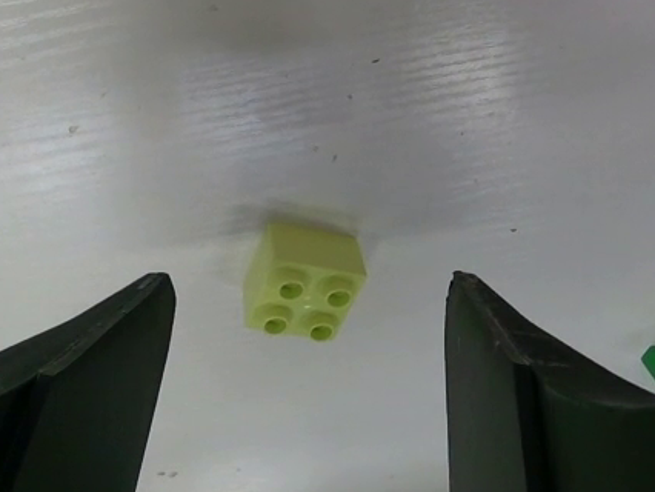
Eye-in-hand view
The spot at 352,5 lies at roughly 155 mm from the camera.
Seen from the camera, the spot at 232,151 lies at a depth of 177 mm.
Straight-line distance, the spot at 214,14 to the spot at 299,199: 63 mm.
